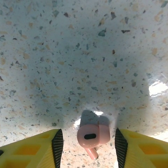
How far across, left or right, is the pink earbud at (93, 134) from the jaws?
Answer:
Right 0.1 inches
